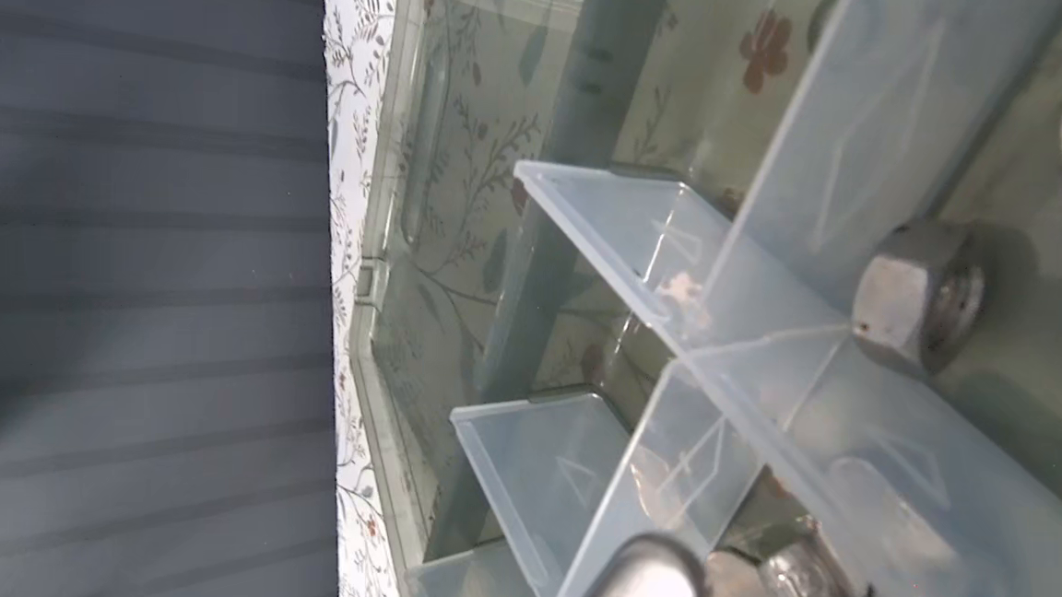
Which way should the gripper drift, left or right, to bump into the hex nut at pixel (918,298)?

Right

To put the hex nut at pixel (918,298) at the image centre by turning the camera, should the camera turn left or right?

Right

